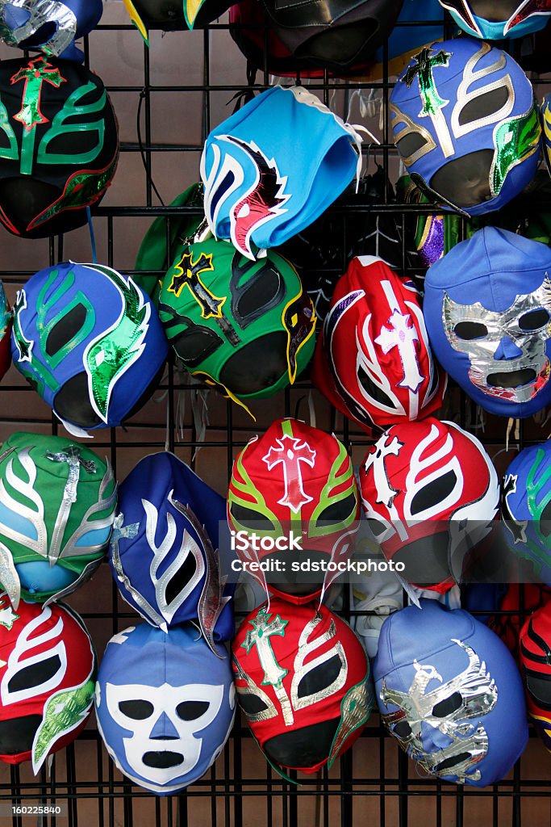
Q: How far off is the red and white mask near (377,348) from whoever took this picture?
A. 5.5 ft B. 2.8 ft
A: A
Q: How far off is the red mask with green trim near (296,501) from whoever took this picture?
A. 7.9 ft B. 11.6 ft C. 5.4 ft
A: C
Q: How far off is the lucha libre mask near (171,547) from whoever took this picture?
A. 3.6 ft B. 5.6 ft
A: B
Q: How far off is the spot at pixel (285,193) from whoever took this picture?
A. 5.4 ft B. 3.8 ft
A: A
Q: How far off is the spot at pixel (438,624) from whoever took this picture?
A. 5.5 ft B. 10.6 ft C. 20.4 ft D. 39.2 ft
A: A
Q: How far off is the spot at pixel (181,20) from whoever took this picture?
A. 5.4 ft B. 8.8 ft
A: A
